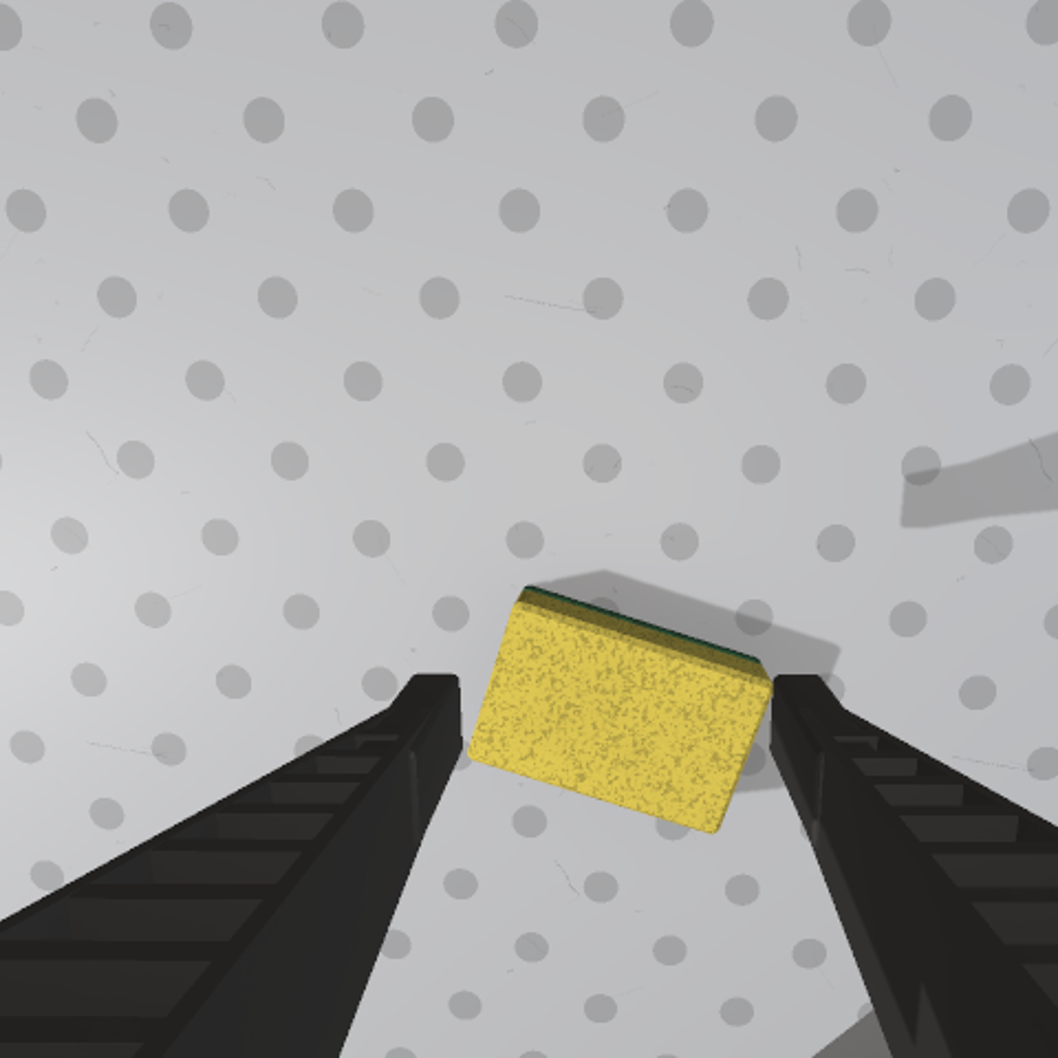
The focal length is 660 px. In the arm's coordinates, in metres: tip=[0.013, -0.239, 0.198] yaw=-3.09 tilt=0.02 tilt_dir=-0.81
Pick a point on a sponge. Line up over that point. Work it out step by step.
Sponge: pixel (620, 710)
Going straight down, the gripper lands at: (620, 581)
Error right in the image ≈ 0.000 m
Error up in the image ≈ -0.037 m
Image right, in the arm's axes = (cos(yaw), sin(yaw)) = (cos(-3.09), sin(-3.09)) = (-0.999, -0.052)
Image up, in the arm's axes = (-sin(yaw), cos(yaw)) = (0.052, -0.999)
Move = error right × image right + error up × image up = 0.000 × (-0.999, -0.052) + (-0.037) × (0.052, -0.999) = (-0.002, 0.037) m
New position = tip + move = (0.013, -0.239) + (-0.002, 0.037) = (0.011, -0.202) m
Distance to move = √((-0.002)² + 0.037²) = 0.037 m
Lined up before the move (within 0.02 m)? 0.037 ≥ 0.02, so no
